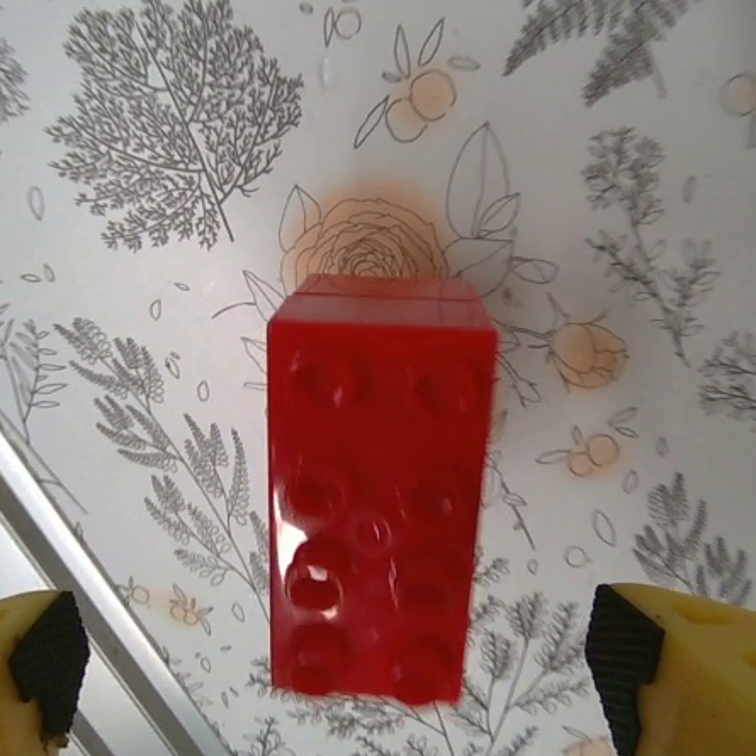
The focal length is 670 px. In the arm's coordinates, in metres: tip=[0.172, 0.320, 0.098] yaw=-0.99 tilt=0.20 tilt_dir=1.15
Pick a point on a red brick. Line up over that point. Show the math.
Red brick: pixel (379, 486)
Where the gripper would land: (342, 588)
Error right in the picture ~ 0.005 m
Error up in the picture ~ 0.017 m
Picture right, in the arm's axes = (cos(yaw), sin(yaw)) = (cos(-0.99), sin(-0.99)) = (0.549, -0.836)
Picture up, in the arm's axes = (-sin(yaw), cos(yaw)) = (0.836, 0.549)
Move = error right * picture right + error up * picture up = 0.005 * (0.549, -0.836) + 0.017 * (0.836, 0.549) = (0.017, 0.005) m
Goal = tip + move = (0.172, 0.320) + (0.017, 0.005) = (0.189, 0.325) m
Length of the move = sqrt(0.017**2 + 0.005**2) = 0.018 m
Lined up to begin with (within 0.02 m)? 0.018 < 0.02, so yes
